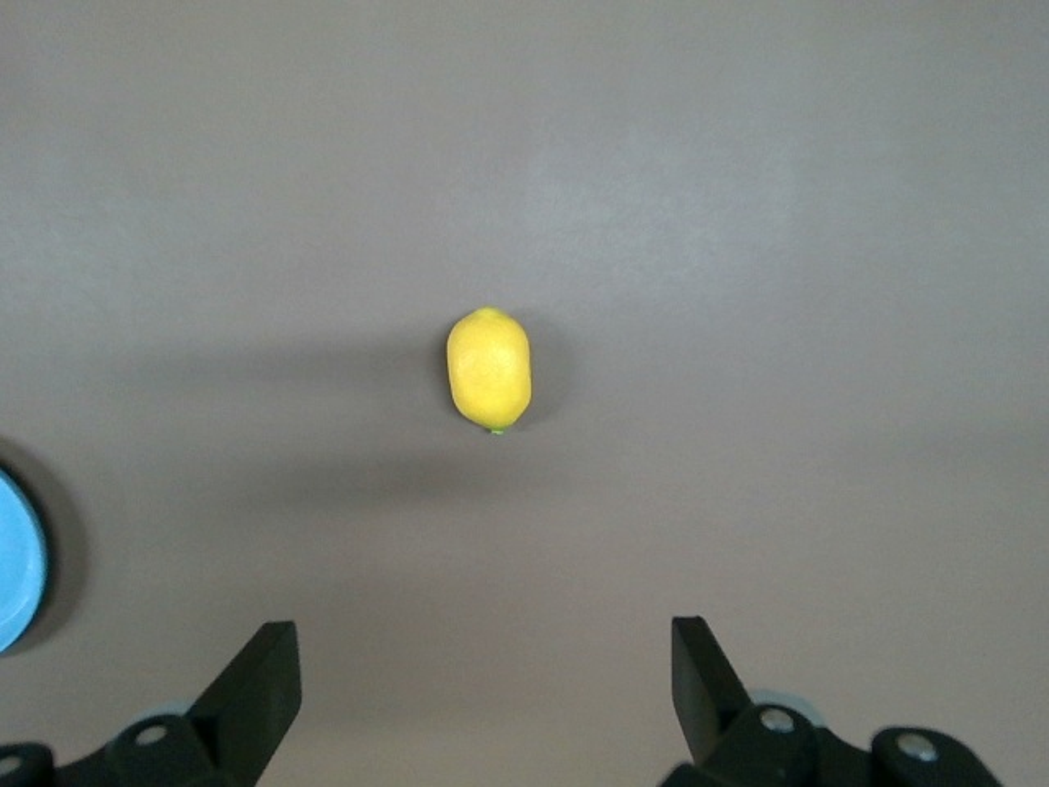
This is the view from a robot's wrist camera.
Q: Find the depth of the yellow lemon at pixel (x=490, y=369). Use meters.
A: ~0.430 meters
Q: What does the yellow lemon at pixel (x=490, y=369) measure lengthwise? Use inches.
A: ~3.4 inches
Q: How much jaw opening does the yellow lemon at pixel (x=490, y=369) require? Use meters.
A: ~0.058 meters
